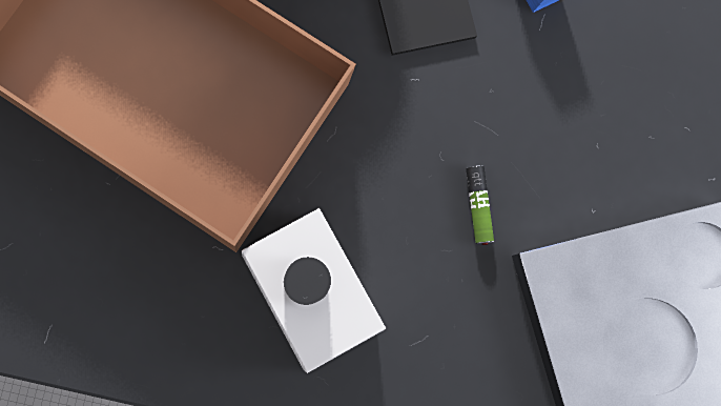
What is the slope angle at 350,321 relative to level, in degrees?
0 deg
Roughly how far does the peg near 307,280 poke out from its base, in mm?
21 mm
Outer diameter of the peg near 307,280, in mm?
24 mm
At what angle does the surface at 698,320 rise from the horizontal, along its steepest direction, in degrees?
0 deg
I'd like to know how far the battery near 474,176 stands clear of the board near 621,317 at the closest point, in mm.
14 mm
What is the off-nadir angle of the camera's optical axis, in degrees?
10 deg
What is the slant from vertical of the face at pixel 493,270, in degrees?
90 deg
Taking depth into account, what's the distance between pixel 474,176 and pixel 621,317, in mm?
112 mm
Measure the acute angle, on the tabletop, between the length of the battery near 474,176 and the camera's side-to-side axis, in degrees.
84 deg
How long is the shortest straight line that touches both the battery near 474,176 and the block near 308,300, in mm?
73 mm
